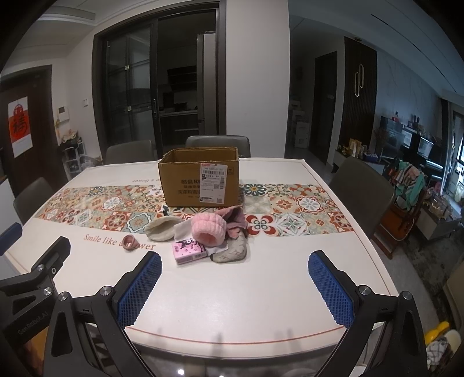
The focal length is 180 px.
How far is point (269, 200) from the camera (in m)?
0.577
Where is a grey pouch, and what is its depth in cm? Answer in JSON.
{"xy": [230, 252], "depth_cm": 37.2}
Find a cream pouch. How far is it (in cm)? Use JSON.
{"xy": [162, 229], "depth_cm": 41.5}
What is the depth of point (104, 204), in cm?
56.0
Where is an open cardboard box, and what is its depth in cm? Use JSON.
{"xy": [200, 179], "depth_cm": 49.1}
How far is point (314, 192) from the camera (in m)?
0.621
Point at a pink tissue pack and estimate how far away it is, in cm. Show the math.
Location: (189, 250)
Edge pixels: (186, 239), (192, 261)
Apparent span = √((192 - 186)² + (261 - 239)²) = 23 px
Actual span ≈ 5.0 cm
Distance = focal length × actual span / apparent span = 180 × 5.0 / 23 = 39.1 cm
